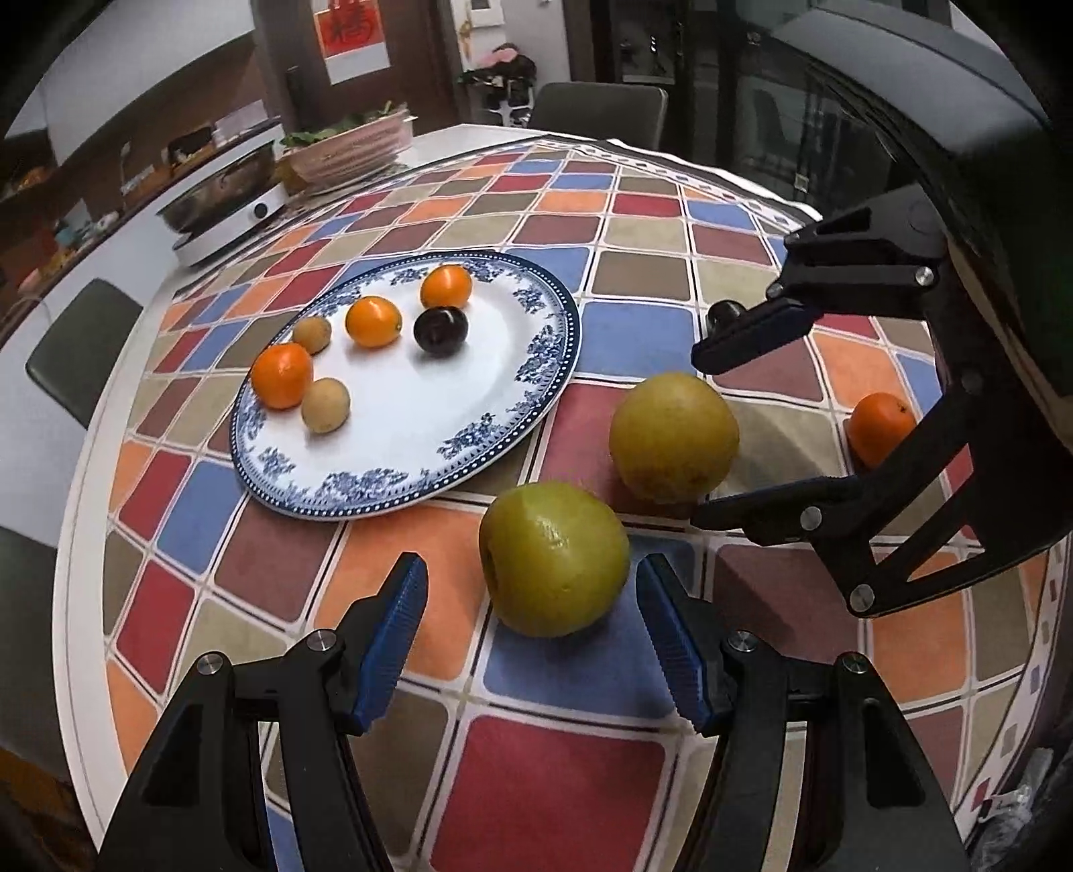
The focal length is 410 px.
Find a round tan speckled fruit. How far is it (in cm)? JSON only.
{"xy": [326, 407], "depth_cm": 18.6}
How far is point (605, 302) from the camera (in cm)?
24.2
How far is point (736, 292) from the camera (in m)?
0.240
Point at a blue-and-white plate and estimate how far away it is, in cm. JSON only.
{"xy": [426, 422], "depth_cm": 19.4}
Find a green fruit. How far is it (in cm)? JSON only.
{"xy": [553, 546], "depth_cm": 10.7}
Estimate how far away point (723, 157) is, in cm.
106.6
